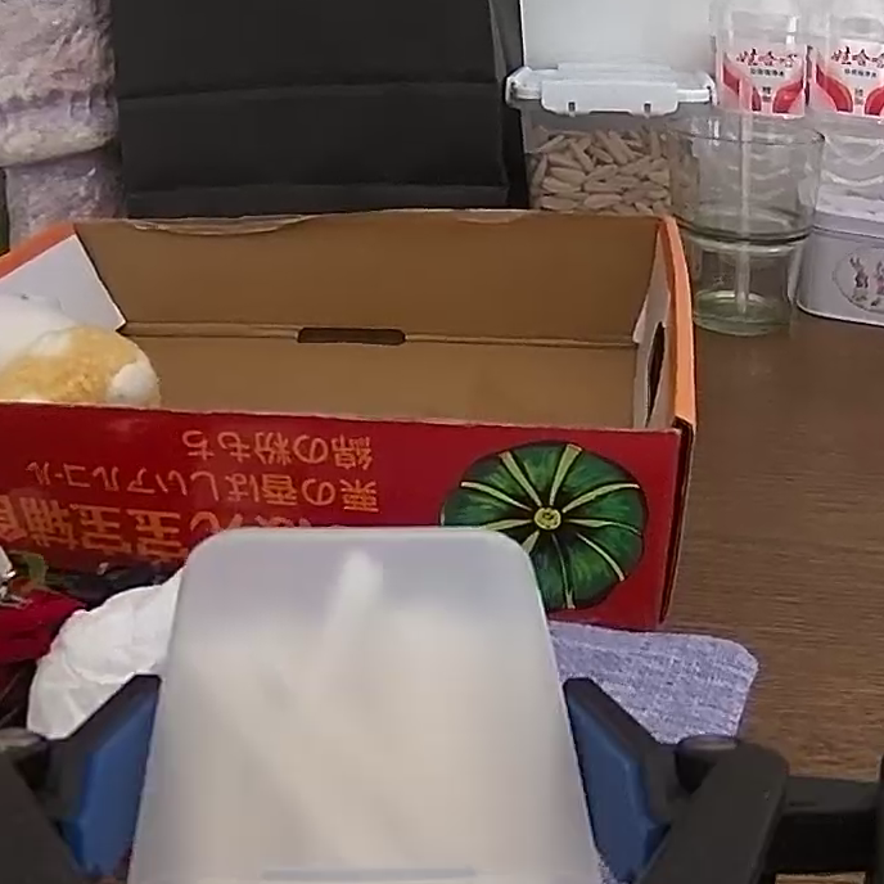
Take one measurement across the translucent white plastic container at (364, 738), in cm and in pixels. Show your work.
True size ≈ 5.0 cm
Edge pixels: (147, 761), (574, 750)
Apparent size = sqrt((574 - 147)^2 + (761 - 750)^2) = 427 px
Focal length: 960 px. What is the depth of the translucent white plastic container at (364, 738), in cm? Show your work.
Distance = focal length * true size / apparent size = 960 * 5.0 / 427 = 11.2 cm
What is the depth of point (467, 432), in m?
0.263
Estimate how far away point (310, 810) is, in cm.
10.1
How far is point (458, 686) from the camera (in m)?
0.116
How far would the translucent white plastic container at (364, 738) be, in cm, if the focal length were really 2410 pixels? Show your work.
Distance = focal length * true size / apparent size = 2410 * 5.0 / 427 = 28.2 cm
